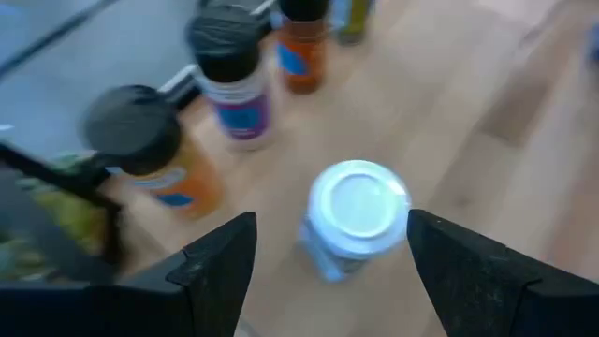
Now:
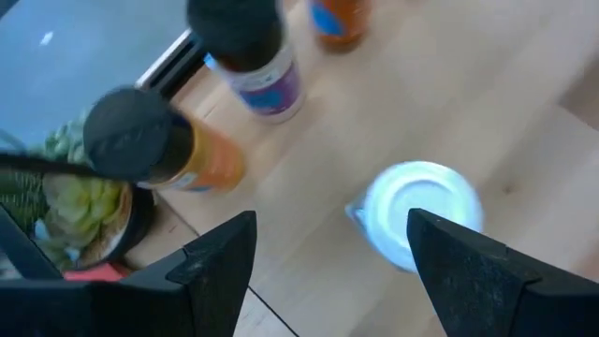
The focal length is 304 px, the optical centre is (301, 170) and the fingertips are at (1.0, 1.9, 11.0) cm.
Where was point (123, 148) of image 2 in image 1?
[122, 129]
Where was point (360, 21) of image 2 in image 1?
[320, 65]
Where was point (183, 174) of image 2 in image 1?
[172, 167]
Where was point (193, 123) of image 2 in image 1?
[182, 125]
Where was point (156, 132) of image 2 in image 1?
[153, 118]
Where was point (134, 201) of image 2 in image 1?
[106, 229]
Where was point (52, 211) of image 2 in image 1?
[18, 238]
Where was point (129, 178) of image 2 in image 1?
[120, 161]
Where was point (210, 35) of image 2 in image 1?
[201, 46]
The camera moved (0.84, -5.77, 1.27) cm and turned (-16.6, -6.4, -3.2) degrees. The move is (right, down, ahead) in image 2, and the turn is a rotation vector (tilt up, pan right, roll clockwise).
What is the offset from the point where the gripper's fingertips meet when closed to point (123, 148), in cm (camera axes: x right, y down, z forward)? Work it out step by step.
Same point in image 1: (122, 129)
Lens distortion: small
Without the rotation = (122, 129) rotated by (16.6, 6.4, 3.2) degrees = (157, 29)
Parallax in y = 29 − 148 = -119 px
Pixels from centre = 29 − 170 = -141 px
Depth = (focal length × move down − pixels from centre × move ahead) ÷ parallax = (304 × (-5.77) − (-141) × 1.27) ÷ (-119) = (-1754.08 − (-179.07)) ÷ (-119) = -1575.01 ÷ (-119) = 13.2 cm
Right of the camera = (x − centre x) × depth ÷ focal length = (123 − 301) × 13.2 ÷ 304 = -7.7 cm
Down from the camera = (y − centre y) × depth ÷ focal length = (148 − 170) × 13.2 ÷ 304 = -1.0 cm
From the fingertips = (right, down, depth) − fingertips = (-7.7, -1.0, 13.2) − (1.0, 1.9, 11.0) = (-8.7, -2.9, 2.2) cm
Is that point where the fingertips would close? no
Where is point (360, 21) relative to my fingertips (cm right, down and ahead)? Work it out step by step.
Same point in image 1: (320, 65)
Lens distortion: small
Without the rotation = (320, 65) rotated by (16.6, 6.4, 3.2) degrees = (370, -48)
Parallax in y = -48 − 21 = -69 px
Pixels from centre = -48 − 170 = -218 px
Depth = (focal length × move down − pixels from centre × move ahead) ÷ parallax = (304 × (-5.77) − (-218) × 1.27) ÷ (-69) = (-1754.08 − (-276.86)) ÷ (-69) = -1477.22 ÷ (-69) = 21.4 cm
Right of the camera ≈ 4.2 cm
Down from the camera ≈ -10.6 cm
From the fingertips = (right, down, depth) − fingertips = (4.2, -10.6, 21.4) − (1.0, 1.9, 11.0) = (3.2, -12.5, 10.4) cm
Is that point where the fingertips would close? no
